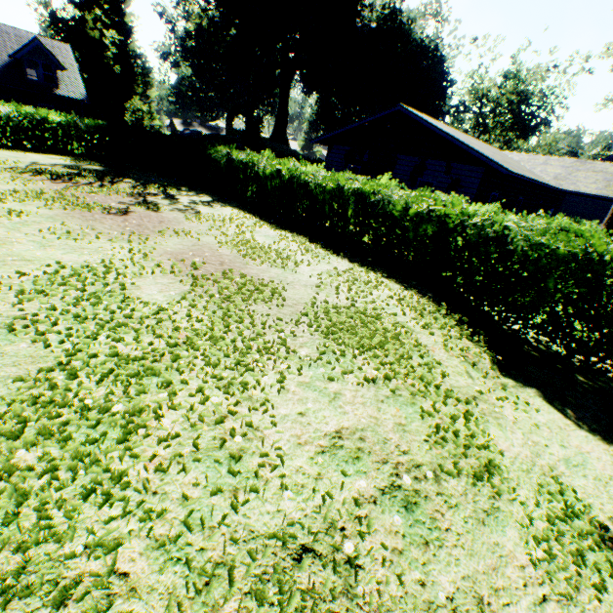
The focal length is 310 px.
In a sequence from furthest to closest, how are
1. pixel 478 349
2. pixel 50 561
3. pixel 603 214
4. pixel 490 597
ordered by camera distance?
pixel 603 214 > pixel 478 349 > pixel 490 597 > pixel 50 561

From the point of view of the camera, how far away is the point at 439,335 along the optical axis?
22.0ft

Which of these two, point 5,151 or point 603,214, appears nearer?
point 5,151

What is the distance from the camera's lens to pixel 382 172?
1818 centimetres

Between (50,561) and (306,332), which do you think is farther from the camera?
(306,332)

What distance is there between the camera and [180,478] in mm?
2761

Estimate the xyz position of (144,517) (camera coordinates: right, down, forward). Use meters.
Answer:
(-1.24, 1.62, 2.37)

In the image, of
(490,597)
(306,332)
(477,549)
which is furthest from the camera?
(306,332)

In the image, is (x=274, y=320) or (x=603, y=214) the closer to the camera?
(x=274, y=320)

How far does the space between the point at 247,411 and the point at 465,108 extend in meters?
65.2

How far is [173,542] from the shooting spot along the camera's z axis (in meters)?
2.35

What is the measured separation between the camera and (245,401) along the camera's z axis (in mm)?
3730

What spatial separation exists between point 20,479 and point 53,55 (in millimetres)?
35665

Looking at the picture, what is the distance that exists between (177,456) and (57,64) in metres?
37.4

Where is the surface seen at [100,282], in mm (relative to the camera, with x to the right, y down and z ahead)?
(-3873, -446, 5845)

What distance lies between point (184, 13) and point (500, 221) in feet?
263

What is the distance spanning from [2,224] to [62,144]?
17.4m

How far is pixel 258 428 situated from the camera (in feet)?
11.3

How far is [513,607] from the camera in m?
3.04

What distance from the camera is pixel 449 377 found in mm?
5438

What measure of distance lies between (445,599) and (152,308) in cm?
514

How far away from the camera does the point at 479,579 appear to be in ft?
10.3

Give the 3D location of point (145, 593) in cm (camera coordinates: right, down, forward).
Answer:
(-108, 193, 208)
